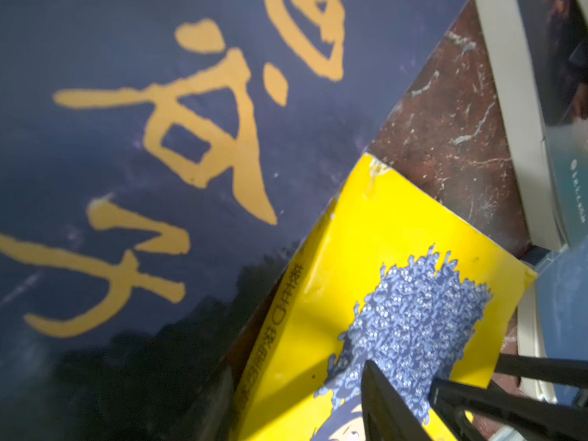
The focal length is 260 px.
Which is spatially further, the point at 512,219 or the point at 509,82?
the point at 512,219

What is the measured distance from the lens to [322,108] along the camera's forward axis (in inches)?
2.74

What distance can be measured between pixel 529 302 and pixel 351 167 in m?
0.179

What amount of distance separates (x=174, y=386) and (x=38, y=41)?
3.04 inches

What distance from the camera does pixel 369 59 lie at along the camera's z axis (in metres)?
0.071

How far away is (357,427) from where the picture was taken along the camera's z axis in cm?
11.3

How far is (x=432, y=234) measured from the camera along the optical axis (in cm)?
10.2

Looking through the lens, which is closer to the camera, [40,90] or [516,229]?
[40,90]

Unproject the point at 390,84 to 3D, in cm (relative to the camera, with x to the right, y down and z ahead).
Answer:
(2.8, -3.7, 7.6)

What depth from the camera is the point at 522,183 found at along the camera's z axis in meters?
0.142

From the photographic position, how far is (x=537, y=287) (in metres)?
0.161

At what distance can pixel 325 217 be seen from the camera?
0.081 metres

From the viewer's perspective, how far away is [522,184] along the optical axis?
142 millimetres

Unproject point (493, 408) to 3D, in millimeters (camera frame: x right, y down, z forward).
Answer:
(87, 77, 110)

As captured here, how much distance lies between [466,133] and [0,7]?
0.490ft

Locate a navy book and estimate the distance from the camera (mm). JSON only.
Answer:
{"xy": [308, 134], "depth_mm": 70}

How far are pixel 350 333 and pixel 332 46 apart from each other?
88mm

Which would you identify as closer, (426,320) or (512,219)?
(426,320)
